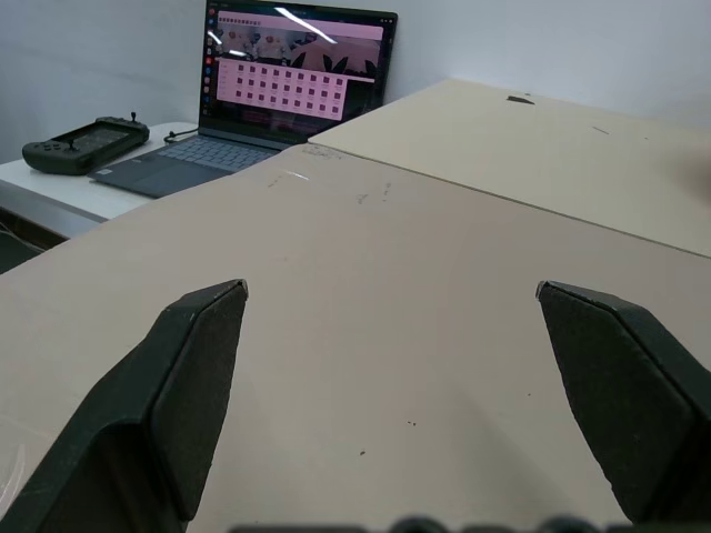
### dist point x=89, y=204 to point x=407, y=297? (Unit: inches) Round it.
Estimated: 19 inches.

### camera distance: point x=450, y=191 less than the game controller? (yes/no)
yes

